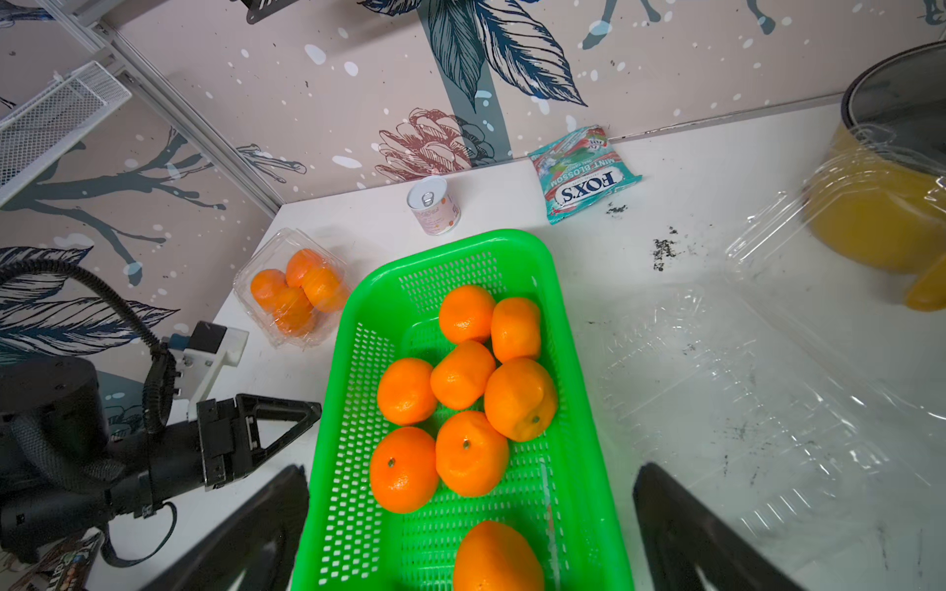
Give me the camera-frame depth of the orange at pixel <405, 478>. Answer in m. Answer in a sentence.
The orange at pixel <405, 478> sits about 0.305 m away.

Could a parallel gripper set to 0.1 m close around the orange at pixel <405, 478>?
Yes

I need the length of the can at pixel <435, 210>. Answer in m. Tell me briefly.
0.094 m or so.

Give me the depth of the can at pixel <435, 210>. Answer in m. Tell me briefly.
About 0.542 m from the camera.

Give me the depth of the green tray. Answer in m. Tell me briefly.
About 0.306 m.

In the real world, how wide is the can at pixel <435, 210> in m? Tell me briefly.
About 0.064 m, judging by the image.

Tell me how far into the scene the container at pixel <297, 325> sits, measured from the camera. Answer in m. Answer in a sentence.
The depth is 0.518 m.

